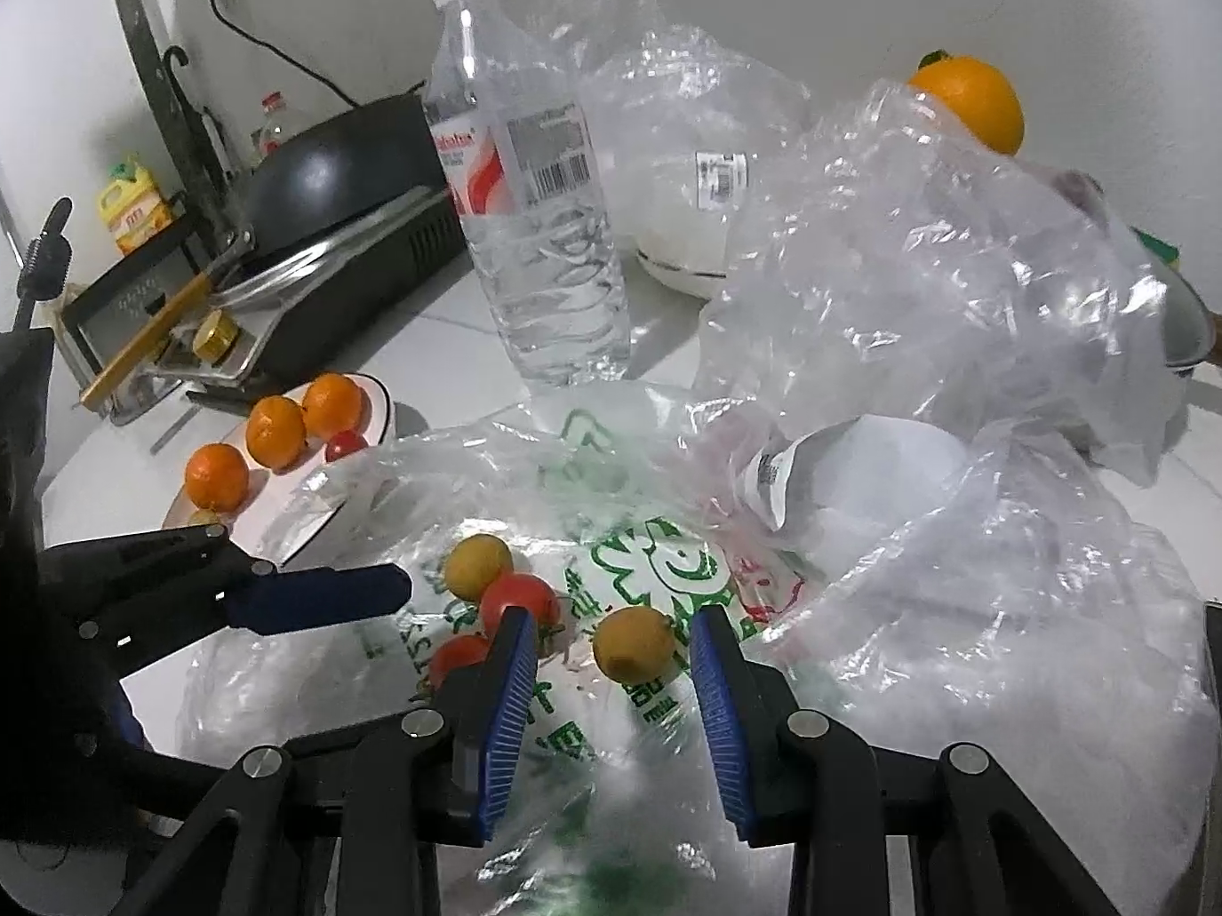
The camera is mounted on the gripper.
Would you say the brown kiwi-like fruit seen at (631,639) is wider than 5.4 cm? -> No.
